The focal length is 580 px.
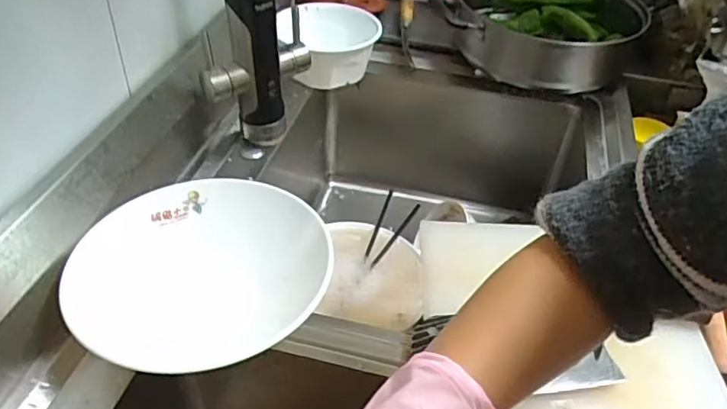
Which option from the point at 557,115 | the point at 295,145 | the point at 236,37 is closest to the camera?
the point at 236,37

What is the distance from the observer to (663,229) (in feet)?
0.906

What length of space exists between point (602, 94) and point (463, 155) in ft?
0.971

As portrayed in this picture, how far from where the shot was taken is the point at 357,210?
1.118 metres

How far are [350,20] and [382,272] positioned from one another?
1.411 ft

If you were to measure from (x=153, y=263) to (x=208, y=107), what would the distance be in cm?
26.7

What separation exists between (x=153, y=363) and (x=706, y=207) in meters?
0.385

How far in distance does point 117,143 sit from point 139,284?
0.158 meters

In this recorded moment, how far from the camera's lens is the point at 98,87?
2.149 ft

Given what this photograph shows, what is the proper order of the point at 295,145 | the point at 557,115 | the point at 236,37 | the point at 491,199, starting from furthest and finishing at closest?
the point at 491,199
the point at 295,145
the point at 557,115
the point at 236,37

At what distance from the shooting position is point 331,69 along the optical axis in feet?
2.903

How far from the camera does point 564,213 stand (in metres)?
0.321

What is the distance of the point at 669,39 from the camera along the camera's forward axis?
976 mm

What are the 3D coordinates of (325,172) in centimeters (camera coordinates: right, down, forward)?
(-7.1, -5.9, 109.7)

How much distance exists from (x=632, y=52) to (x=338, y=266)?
59.9cm

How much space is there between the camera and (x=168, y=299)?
0.512 meters

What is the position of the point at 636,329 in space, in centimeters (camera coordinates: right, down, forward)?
(15.5, 7.1, 32.5)

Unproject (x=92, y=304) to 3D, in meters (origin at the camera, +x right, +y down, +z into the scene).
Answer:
(-0.229, 0.085, 0.493)

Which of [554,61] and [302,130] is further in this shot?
[302,130]

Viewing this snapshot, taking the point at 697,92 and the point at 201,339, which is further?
the point at 697,92

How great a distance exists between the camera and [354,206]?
1.112 metres

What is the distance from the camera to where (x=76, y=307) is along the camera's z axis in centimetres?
48.7

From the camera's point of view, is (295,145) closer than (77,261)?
No
